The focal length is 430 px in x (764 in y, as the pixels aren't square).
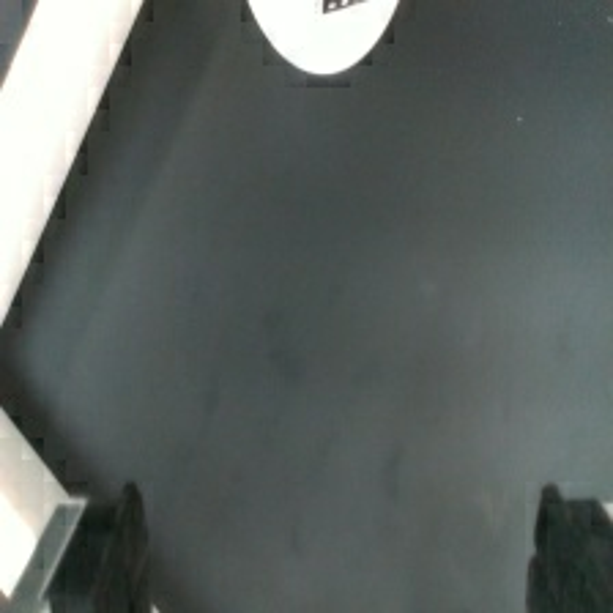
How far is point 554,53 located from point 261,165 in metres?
0.150

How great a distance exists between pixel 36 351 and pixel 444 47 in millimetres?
221

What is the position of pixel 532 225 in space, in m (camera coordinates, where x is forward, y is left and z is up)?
(0.224, -0.114, 0.022)

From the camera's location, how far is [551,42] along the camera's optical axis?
21.7 centimetres

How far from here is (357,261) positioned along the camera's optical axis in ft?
0.727

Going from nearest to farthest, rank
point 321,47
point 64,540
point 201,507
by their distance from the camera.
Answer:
point 64,540 < point 321,47 < point 201,507

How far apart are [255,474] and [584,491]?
179 mm

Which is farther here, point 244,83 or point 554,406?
point 554,406

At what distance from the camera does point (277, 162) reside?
0.708 ft

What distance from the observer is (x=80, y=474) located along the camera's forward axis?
0.224m

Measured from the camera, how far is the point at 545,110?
22.0 cm

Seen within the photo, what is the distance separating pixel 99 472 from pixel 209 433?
0.187 ft

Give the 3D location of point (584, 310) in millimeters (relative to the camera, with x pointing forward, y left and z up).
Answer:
(229, -144, -3)

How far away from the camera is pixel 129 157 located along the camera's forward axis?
0.697 feet

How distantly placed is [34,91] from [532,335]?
0.248 metres

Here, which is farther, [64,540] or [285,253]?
[285,253]

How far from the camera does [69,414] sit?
0.221 m

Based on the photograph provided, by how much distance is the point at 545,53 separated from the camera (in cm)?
21.8

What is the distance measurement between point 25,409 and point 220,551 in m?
0.107

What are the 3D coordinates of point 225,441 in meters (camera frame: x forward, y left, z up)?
(0.226, 0.045, -0.041)

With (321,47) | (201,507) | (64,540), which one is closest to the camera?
(64,540)

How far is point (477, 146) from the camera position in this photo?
0.721 feet
